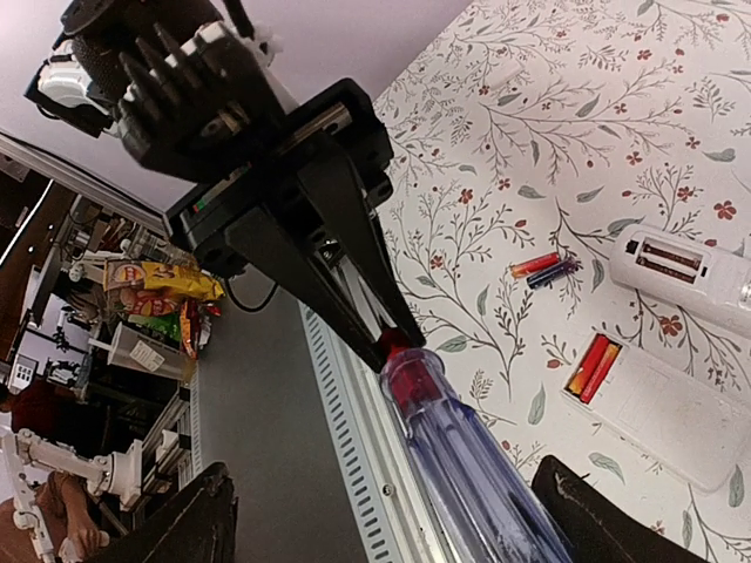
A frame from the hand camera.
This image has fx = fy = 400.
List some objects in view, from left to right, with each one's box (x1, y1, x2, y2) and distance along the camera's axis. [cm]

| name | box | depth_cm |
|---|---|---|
| white plastic container | [89, 323, 195, 381] | 66.4 |
| orange battery | [509, 252, 561, 278] | 30.2 |
| white plastic container | [561, 332, 751, 493] | 17.6 |
| orange battery | [567, 334, 610, 396] | 24.2 |
| orange battery | [580, 344, 621, 405] | 23.1 |

